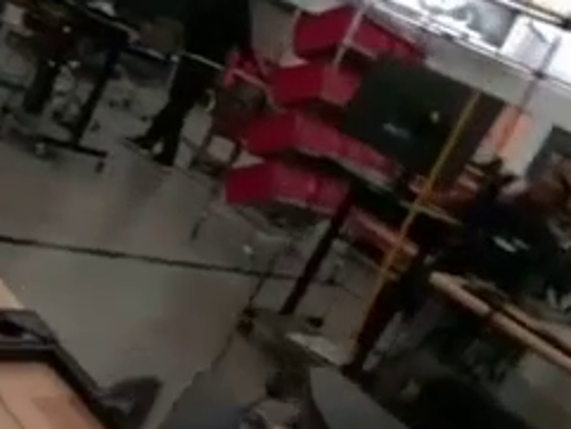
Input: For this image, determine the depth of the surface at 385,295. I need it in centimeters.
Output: 325.4
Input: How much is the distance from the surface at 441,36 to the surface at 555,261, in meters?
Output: 1.984
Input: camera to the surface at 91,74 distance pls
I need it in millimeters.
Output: 4614
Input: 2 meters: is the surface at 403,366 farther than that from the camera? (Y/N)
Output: Y
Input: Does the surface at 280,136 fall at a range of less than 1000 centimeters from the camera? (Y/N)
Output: Y
